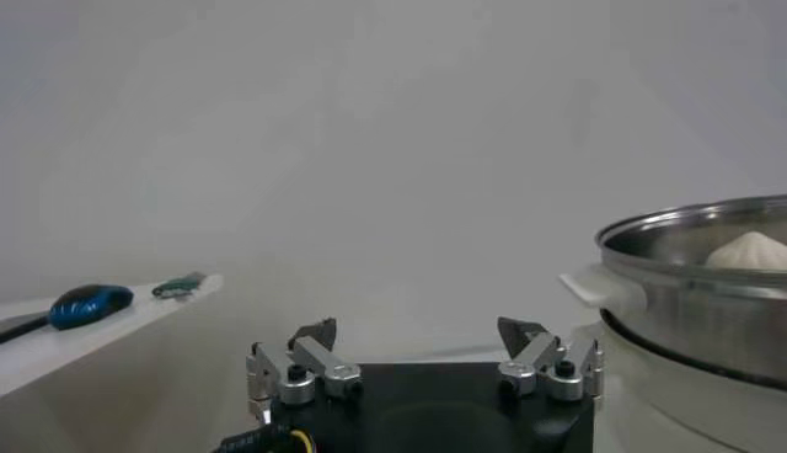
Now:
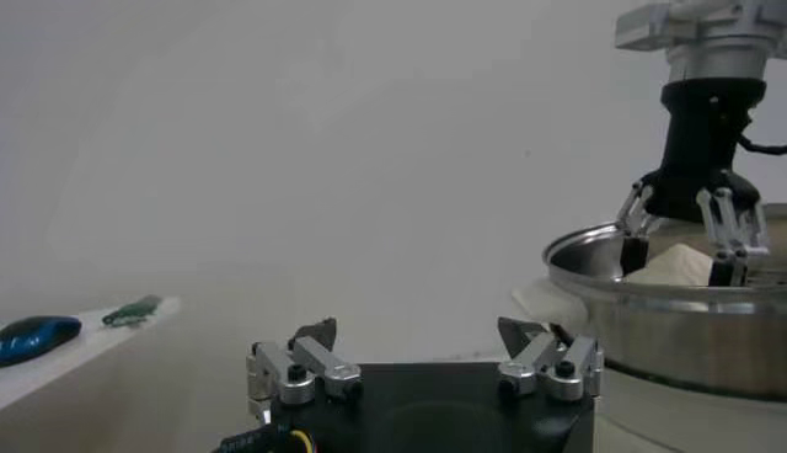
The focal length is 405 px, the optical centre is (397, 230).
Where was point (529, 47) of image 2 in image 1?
[583, 22]
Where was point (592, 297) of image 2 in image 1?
[652, 282]
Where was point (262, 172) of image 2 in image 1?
[304, 153]
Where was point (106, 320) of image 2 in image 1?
[155, 292]
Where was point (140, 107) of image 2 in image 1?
[188, 88]
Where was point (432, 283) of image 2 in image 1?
[472, 269]
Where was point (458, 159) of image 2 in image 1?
[502, 141]
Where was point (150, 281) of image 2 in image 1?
[195, 258]
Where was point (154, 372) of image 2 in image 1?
[198, 346]
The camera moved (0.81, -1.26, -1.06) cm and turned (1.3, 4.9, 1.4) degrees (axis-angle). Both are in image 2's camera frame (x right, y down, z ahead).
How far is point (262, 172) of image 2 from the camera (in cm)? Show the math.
Same point in image 1: (304, 153)
Lens distortion: small
Without the rotation = (304, 153) rotated by (-1.3, -4.9, -1.4) degrees = (265, 164)
Shift in y = 164 − 172 = -8 px, too small to triangulate
Depth by eye ≈ 64.9 cm
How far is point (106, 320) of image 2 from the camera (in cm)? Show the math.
Same point in image 1: (155, 292)
Lens distortion: small
Without the rotation = (155, 292) rotated by (-1.3, -4.9, -1.4) degrees = (106, 312)
Shift in y = 312 − 320 = -8 px, too small to triangulate
Depth by eye ≈ 49.7 cm
